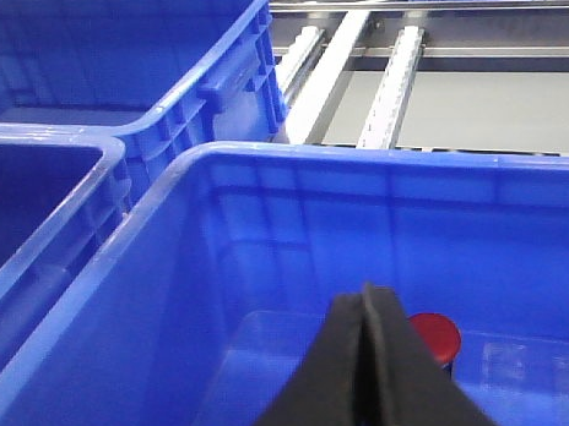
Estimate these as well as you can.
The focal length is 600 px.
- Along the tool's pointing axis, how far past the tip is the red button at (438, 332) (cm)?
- ~22.1 centimetres
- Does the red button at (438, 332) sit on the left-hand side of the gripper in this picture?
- no
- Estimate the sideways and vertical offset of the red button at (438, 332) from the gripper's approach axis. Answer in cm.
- right by 4.9 centimetres; down by 15.6 centimetres
